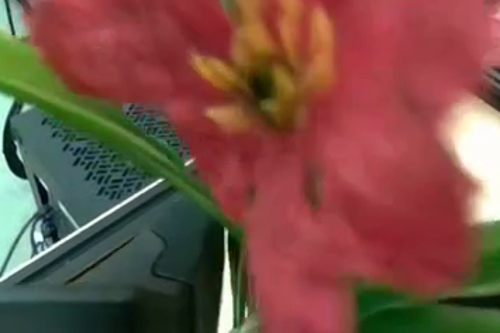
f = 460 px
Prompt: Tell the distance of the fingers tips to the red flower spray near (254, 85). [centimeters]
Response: approx 4.4 cm

